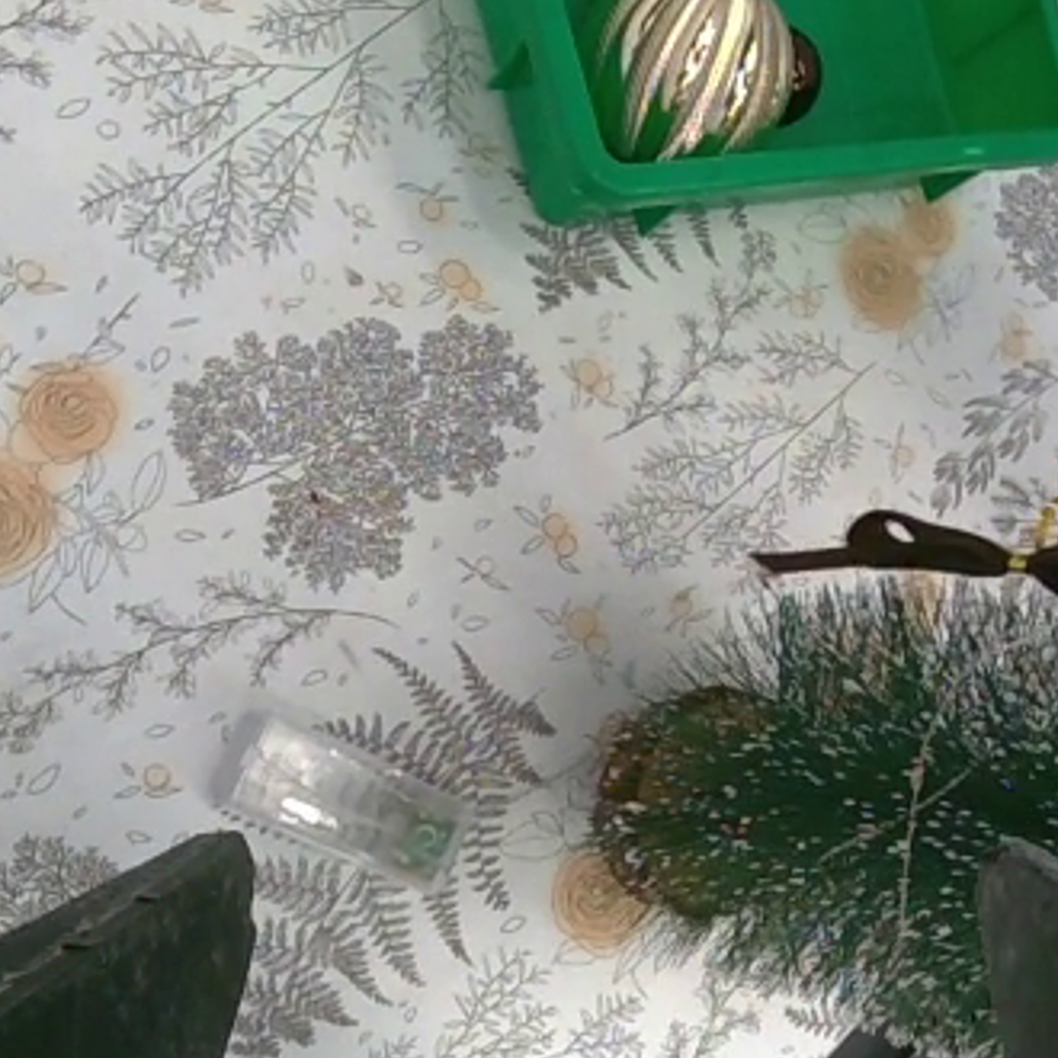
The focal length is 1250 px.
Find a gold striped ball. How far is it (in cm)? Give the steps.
Location: (694, 49)
Edge pixels: (597, 56), (793, 56)
Size in pixels = 793 - 597 = 196 px
Actual size ≈ 6.8 cm
Distance from the camera = focal length · actual size / size in pixels = 1250 · 6.8 / 196 = 43.4 cm
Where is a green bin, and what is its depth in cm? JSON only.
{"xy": [1005, 65], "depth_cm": 52.6}
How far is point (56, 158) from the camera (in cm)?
38.6
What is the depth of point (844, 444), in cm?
52.0
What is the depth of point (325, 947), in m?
0.406
